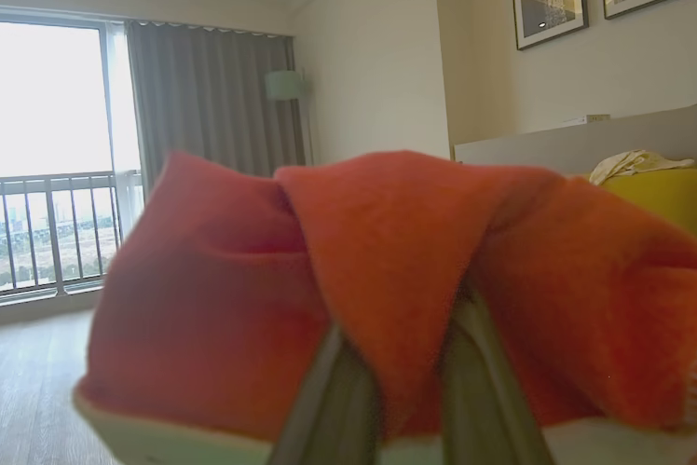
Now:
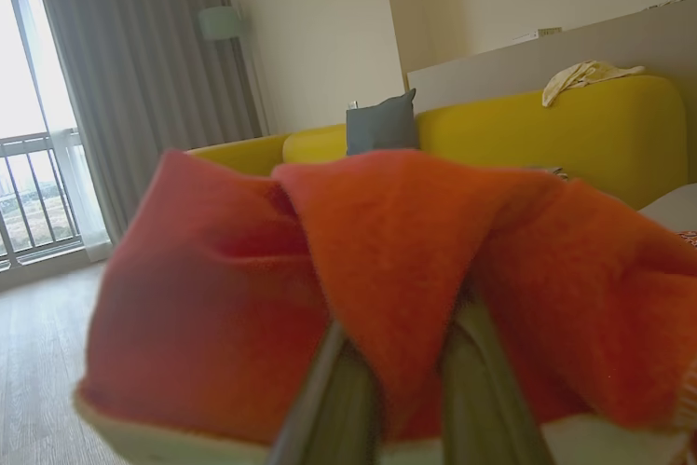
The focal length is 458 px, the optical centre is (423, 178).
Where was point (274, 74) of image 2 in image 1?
[327, 134]
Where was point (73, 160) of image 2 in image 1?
[131, 199]
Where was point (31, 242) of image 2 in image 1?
[79, 273]
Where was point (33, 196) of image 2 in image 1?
[89, 228]
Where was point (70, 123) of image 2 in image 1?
[134, 165]
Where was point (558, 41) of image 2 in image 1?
[606, 127]
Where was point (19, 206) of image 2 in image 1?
[74, 237]
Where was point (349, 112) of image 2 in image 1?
hidden
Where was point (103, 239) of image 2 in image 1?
hidden
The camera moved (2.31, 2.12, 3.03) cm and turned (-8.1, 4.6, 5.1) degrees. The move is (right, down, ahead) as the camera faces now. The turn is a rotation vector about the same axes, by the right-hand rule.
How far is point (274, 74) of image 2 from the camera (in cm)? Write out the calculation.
Same point in image 1: (327, 134)
Lens distortion: small
Without the rotation = (327, 134) rotated by (8.1, -4.6, -5.1) degrees = (278, 77)
Parallax in x = 278 - 274 = 4 px, too small to triangulate
Depth ~ 326.7 cm
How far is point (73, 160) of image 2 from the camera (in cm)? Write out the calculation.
Same point in image 1: (131, 199)
Lens distortion: too large to triangulate
Depth ~ 274.9 cm
